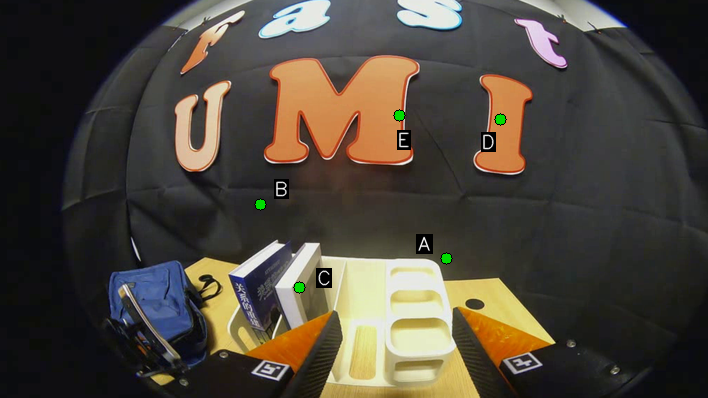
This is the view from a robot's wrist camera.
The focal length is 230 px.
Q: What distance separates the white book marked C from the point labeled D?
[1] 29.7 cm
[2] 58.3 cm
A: 2
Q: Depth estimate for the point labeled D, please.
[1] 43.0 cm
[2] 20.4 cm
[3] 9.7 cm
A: 1
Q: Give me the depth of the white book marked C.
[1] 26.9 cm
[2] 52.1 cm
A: 1
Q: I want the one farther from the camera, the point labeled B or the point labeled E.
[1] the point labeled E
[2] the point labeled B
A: 2
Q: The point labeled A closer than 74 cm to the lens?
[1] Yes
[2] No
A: 1
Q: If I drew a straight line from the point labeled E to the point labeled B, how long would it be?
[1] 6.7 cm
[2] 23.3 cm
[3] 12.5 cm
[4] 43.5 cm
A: 4
